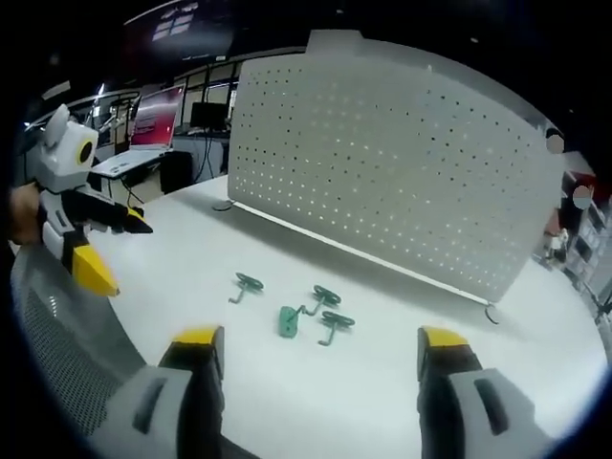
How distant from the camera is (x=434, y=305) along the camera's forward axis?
0.306 m

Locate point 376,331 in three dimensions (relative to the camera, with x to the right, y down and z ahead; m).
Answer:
(0.080, 0.134, 0.249)

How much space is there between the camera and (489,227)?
0.873 ft

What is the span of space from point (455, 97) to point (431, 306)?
36.0cm

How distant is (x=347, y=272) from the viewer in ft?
1.154

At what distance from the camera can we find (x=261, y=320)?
234 millimetres

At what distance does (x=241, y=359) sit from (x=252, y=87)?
48.8 cm

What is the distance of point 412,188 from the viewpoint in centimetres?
30.8

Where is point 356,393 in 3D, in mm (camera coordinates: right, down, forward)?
(41, 174, 168)

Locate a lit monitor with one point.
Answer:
(153, 105)

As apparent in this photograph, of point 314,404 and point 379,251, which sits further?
point 379,251

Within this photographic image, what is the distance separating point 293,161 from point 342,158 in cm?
10.1

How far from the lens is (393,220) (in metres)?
0.345

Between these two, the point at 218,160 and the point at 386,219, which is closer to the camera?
the point at 386,219

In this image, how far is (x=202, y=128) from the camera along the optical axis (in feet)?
7.163

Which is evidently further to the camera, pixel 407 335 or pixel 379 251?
pixel 379 251

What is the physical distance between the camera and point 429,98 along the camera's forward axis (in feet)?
0.752

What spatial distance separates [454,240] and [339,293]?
0.228 metres
